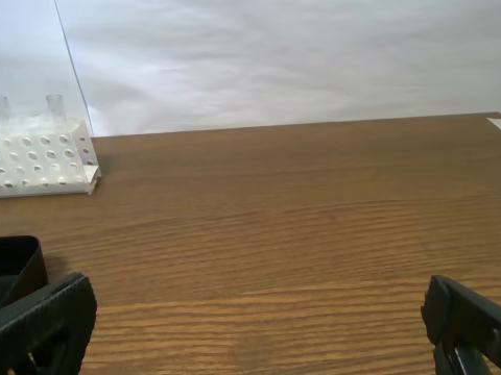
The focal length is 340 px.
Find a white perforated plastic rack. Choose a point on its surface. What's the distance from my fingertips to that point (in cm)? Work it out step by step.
Where the fingertips would meet: at (261, 292), depth ≈ 9.8 cm
White perforated plastic rack: at (1, 156), depth ≈ 41.7 cm
Ahead = object depth - fingertip depth = 41.7 - 9.8 = 31.9 cm
Right of the fingertips ≈ -32.0 cm
Down from the fingertips ≈ -7.2 cm
Distance = √(ahead² + right² + down²) = √(31.9² + (-32.0)² + (-7.2)²) = 45.8 cm
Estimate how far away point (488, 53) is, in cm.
60.2
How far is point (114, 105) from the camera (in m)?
0.581
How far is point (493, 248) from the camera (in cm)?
35.1
